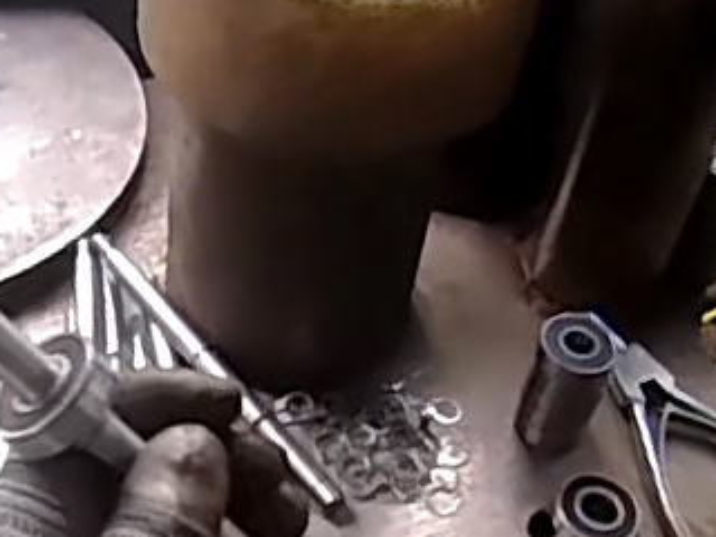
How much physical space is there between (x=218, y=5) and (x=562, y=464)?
0.850 ft

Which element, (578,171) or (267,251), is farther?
(578,171)

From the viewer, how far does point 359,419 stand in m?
0.537

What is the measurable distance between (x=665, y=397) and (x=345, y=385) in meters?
0.141

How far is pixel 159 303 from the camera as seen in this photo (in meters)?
0.544

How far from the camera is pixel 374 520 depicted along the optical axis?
506 mm

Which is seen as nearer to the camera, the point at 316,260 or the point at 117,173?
the point at 316,260

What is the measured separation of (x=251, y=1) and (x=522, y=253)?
0.273 meters

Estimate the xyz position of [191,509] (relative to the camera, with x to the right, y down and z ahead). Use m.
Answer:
(-0.040, 0.057, 0.297)

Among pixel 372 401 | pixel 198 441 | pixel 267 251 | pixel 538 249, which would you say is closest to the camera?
pixel 198 441

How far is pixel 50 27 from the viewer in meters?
0.679

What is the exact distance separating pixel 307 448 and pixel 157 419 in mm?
203

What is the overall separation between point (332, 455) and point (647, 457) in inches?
5.34

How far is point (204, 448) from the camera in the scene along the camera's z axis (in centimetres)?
30.8

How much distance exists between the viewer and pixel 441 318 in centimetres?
58.3

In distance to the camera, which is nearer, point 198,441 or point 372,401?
point 198,441

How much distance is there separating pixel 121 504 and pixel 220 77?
6.86 inches

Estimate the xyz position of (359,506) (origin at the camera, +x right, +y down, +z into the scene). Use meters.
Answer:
(0.000, 0.096, 0.508)

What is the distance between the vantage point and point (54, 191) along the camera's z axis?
0.583 meters

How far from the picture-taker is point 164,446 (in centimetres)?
30.5

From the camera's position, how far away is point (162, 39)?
431mm

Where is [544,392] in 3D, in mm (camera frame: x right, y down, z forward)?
(78, 52, 531)

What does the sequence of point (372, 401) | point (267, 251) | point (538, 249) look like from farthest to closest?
point (538, 249) → point (372, 401) → point (267, 251)
